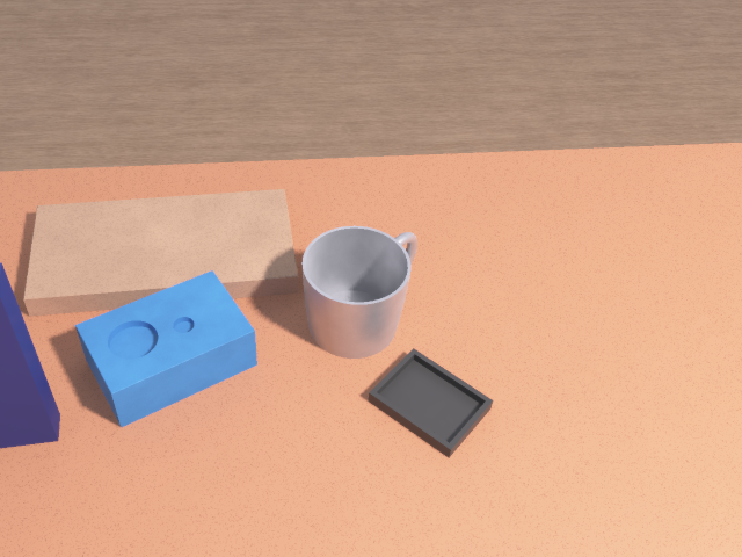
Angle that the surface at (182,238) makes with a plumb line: 90°
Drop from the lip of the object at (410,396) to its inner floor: 0.008 metres
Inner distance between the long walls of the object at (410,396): 0.053 metres
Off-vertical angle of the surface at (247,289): 0°
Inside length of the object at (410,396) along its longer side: 0.074 metres
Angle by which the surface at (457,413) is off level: 0°
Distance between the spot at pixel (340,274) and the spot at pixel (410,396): 0.135 metres
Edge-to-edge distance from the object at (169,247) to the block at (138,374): 0.006 metres
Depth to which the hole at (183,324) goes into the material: 0.006 metres
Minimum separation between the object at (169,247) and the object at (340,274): 0.019 metres
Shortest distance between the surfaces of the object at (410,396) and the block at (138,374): 0.101 metres
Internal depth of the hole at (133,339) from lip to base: 0.007 metres
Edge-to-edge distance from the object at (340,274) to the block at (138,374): 0.051 metres
